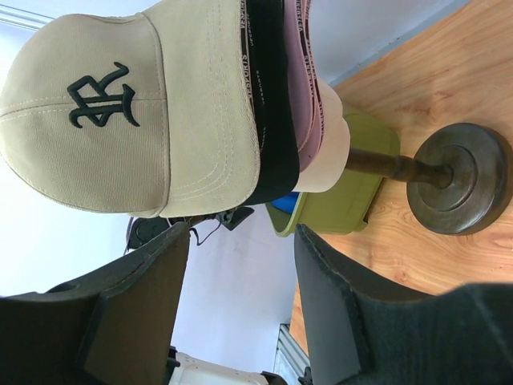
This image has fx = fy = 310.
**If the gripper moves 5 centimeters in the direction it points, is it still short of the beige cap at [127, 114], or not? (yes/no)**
yes

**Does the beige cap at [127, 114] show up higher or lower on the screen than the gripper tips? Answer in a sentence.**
The beige cap at [127, 114] is higher in the image.

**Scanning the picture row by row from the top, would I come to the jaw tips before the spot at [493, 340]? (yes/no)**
Yes.

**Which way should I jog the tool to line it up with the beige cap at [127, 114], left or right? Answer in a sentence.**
For alignment with the beige cap at [127, 114], the direction of travel is left.

